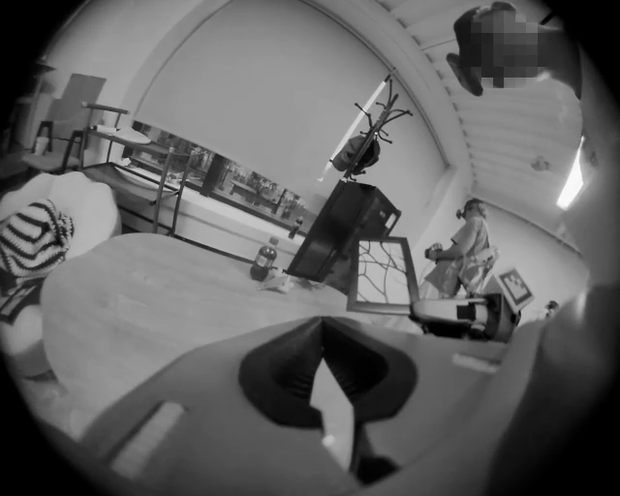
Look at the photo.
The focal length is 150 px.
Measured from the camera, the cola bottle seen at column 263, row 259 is 17.6 inches away.
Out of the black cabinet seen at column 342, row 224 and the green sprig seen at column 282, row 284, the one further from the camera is the black cabinet.
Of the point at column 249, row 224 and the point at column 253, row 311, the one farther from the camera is the point at column 249, row 224.
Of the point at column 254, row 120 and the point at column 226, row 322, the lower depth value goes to the point at column 226, row 322.
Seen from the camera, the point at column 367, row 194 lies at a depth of 33.4 inches.
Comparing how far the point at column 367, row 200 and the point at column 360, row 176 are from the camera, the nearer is the point at column 367, row 200.
